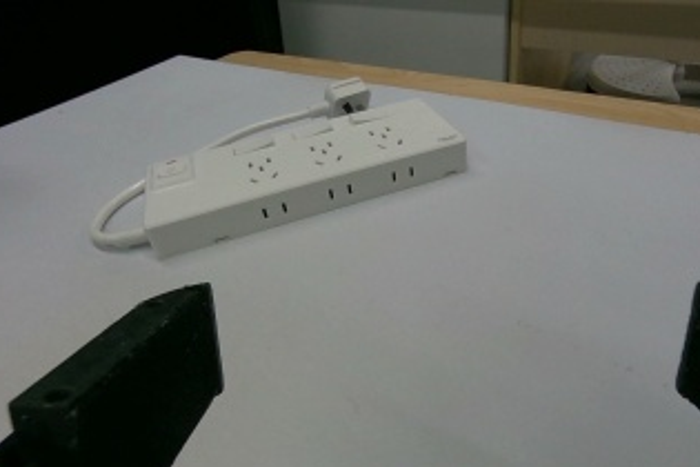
To line the white power strip at (225, 192) up horizontally with the plug at (347, 94) in the image, which way should it slide, right or left?
a. left
b. right
b. right
If the arm reached for the image centre instead of the white power strip at (225, 192), which way would it be off from the white power strip at (225, 192), right or left?
a. left
b. right
b. right
